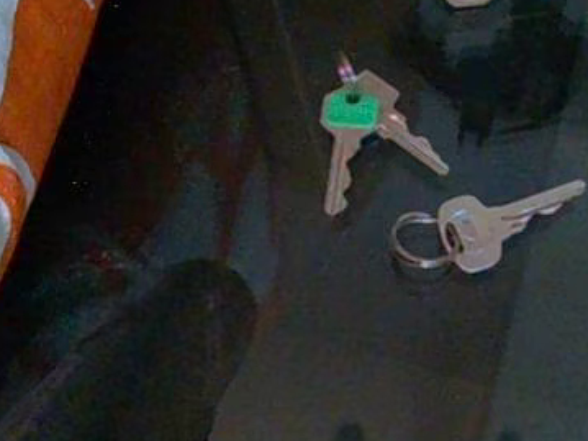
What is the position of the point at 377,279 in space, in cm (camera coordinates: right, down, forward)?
(2.9, 2.1, 22.9)

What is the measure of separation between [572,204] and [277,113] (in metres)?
0.116

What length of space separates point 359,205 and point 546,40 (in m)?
0.103

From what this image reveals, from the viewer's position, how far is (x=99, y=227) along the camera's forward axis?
0.255 metres

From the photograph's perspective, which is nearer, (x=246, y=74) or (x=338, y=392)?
(x=338, y=392)

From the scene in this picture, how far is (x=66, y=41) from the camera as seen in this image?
23.8cm

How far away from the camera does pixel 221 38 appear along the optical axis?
0.279 m

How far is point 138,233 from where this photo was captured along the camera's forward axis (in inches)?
9.90

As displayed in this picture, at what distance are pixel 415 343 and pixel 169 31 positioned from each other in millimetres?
162

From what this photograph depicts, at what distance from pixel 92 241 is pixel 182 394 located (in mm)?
183

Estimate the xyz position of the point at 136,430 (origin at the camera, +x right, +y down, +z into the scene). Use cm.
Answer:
(-1.6, 2.2, 7.0)

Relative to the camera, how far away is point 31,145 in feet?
0.752

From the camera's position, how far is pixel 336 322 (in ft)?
0.743

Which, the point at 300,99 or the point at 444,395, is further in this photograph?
the point at 300,99

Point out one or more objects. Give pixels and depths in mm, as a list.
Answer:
- green-tagged keys (352, 125): 247 mm

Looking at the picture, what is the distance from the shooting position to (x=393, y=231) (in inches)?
9.08

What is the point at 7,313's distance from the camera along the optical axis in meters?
0.247
